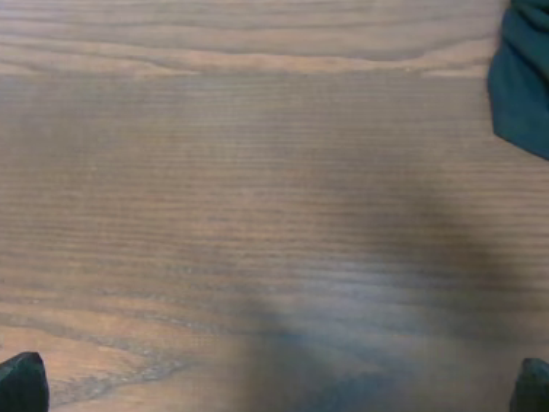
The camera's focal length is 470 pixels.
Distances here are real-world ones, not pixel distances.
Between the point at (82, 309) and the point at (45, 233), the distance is 5 centimeters.
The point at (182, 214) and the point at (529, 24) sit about 22 centimeters from each other.
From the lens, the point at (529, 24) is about 26 centimeters away.
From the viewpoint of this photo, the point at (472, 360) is 19 centimeters away.
